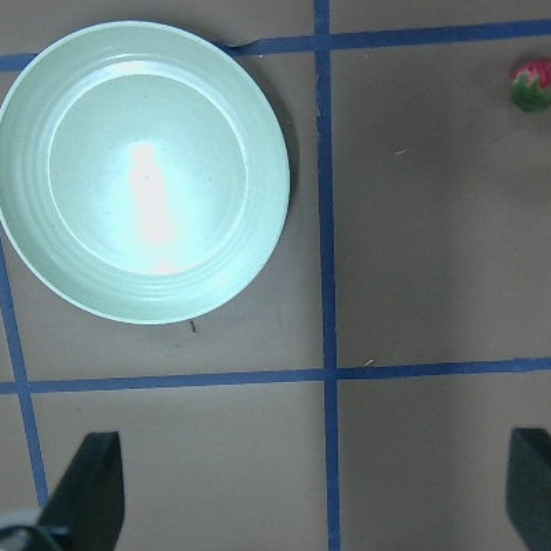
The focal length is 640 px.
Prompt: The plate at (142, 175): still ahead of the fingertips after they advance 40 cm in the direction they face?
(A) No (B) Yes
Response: A

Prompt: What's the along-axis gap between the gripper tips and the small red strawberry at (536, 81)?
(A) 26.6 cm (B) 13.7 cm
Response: A

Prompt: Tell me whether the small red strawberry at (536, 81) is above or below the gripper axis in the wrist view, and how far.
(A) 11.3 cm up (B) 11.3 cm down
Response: A

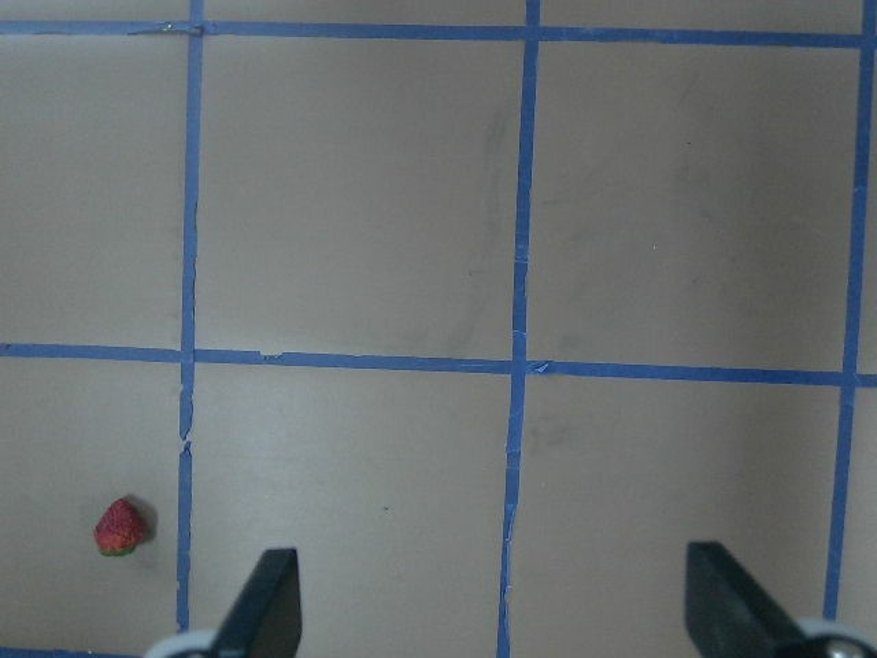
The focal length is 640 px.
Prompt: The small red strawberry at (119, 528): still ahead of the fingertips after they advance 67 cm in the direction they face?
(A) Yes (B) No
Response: B

